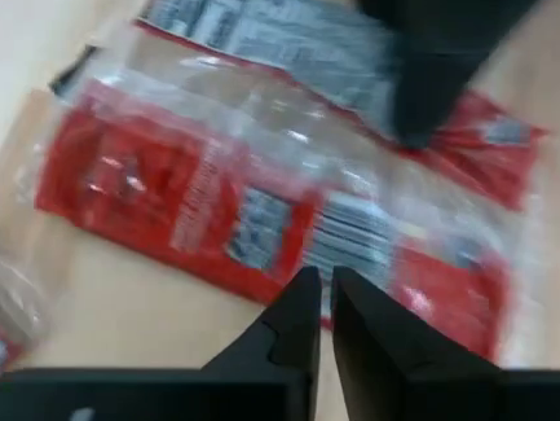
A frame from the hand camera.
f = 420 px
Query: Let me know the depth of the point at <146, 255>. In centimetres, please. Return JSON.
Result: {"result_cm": 13.8}
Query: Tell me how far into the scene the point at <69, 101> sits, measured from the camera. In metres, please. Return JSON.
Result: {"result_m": 0.153}
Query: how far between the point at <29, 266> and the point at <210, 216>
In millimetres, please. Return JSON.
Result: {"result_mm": 60}
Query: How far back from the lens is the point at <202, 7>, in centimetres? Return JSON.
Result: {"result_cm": 16.5}
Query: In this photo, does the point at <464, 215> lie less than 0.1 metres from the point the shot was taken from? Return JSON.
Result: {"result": false}
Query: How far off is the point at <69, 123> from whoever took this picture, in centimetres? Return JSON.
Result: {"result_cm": 14.7}
